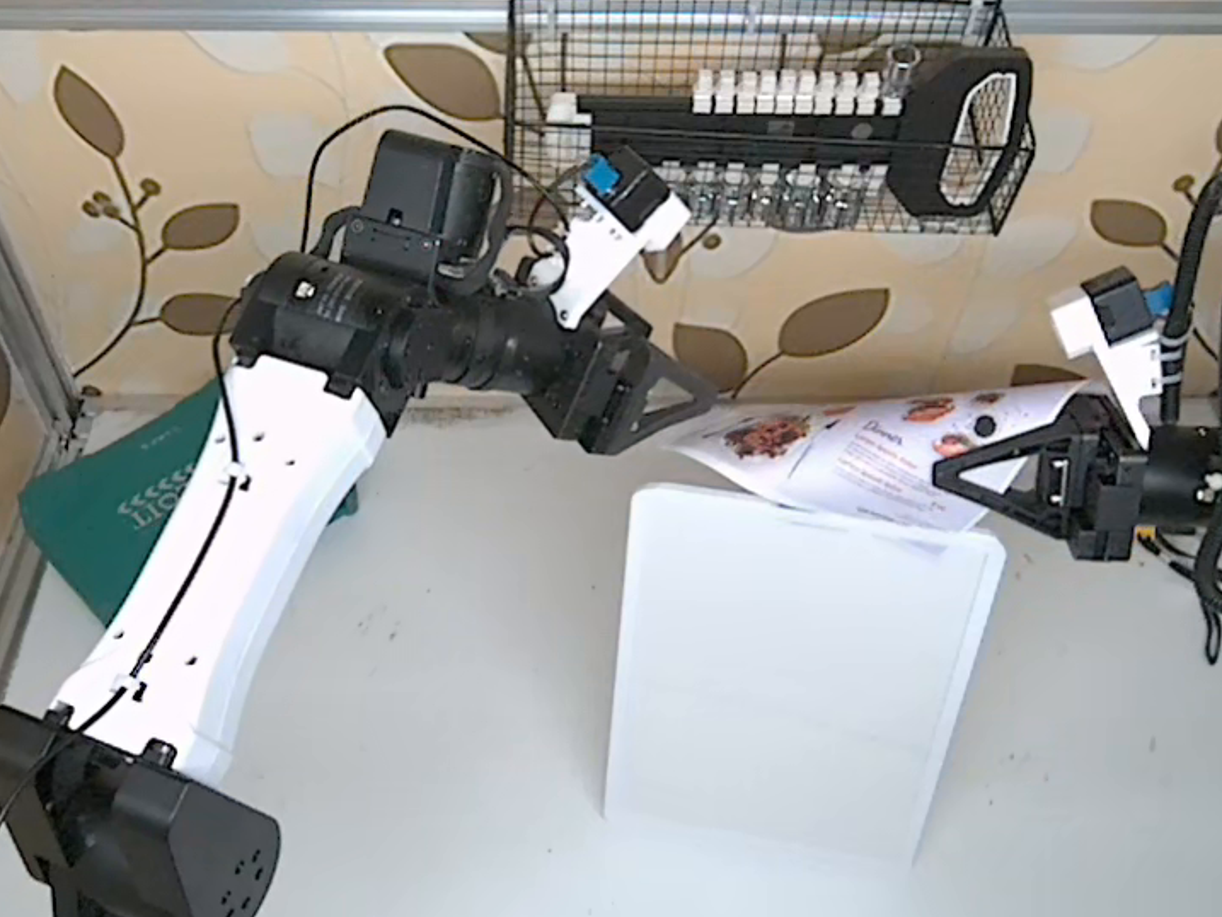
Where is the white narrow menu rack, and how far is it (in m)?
(732, 624), 0.781 m
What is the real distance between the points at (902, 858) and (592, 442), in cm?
42.7
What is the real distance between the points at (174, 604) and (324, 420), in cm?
9.9
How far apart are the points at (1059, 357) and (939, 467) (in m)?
0.09
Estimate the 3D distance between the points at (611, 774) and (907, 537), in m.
0.30
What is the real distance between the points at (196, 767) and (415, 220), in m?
0.27
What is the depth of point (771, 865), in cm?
92.6
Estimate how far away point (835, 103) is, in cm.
84.0
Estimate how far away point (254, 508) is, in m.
0.53
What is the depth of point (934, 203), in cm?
89.6
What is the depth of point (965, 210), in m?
0.91
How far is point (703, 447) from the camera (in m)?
0.78
